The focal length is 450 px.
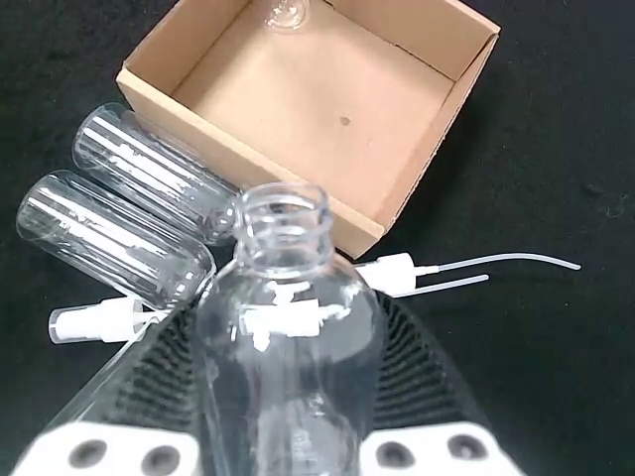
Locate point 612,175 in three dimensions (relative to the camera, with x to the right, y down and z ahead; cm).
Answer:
(20.0, -3.9, 30.1)

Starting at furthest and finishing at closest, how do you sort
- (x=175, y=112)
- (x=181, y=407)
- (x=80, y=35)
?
(x=80, y=35) > (x=175, y=112) > (x=181, y=407)

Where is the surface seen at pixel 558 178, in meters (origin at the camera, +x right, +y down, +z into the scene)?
(0.161, -0.037, 0.296)

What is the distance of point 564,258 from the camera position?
28.2 cm

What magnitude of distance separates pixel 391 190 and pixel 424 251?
42mm

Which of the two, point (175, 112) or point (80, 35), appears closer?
point (175, 112)

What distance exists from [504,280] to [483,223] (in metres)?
0.037

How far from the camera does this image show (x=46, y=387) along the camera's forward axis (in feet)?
0.763

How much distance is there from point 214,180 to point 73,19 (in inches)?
5.77

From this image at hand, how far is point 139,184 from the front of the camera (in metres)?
0.245

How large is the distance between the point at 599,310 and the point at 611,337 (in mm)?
17

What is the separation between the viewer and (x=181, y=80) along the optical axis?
0.912 ft

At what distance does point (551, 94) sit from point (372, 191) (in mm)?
149

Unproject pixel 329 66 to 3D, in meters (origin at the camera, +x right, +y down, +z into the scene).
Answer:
(0.012, -0.110, 0.297)

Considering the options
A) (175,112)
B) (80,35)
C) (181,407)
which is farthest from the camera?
(80,35)

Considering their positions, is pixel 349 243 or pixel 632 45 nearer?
pixel 349 243

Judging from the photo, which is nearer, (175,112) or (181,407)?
(181,407)

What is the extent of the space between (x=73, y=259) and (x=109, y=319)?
0.040m

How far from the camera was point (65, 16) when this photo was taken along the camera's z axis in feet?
0.931

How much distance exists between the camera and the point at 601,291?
27.9 cm

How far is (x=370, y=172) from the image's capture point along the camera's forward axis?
0.922 feet

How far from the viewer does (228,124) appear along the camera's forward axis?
0.278m

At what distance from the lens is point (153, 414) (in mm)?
86
